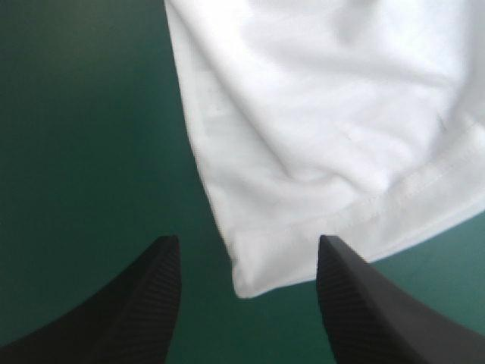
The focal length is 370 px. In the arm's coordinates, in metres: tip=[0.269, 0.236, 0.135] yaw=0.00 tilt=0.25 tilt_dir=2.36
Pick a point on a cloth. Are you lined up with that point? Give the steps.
Cloth: at (334, 113)
Spot straight below the gripper: (264, 212)
Offset right in the picture ~ 0.028 m
Offset up in the picture ~ 0.047 m
Picture right, in the arm's axes = (cos(yaw), sin(yaw)) = (cos(0.00), sin(0.00)) = (1.000, 0.000)
Picture up, in the arm's axes = (-sin(yaw), cos(yaw)) = (0.000, 1.000)
Move = offset right * picture right + offset up * picture up = 0.028 * (1.000, 0.000) + 0.047 * (0.000, 1.000) = (0.028, 0.047) m
New position = tip + move = (0.269, 0.236) + (0.028, 0.047) = (0.297, 0.283) m
Distance to move = sqrt(0.028**2 + 0.047**2) = 0.055 m
Lined up (within 0.02 m)? 0.055 >= 0.02, so no
